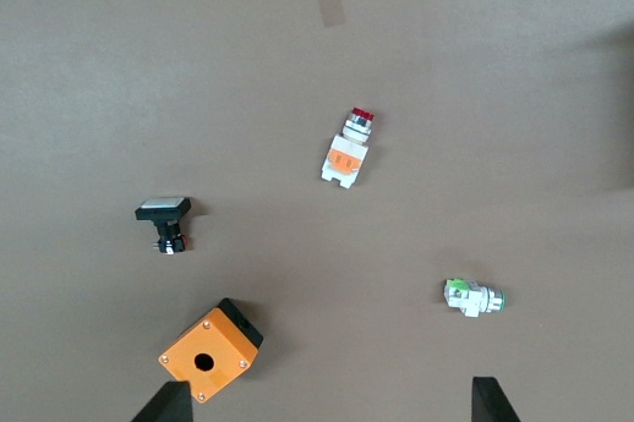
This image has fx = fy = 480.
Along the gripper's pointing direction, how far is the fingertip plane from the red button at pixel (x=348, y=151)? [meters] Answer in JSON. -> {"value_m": 0.338}
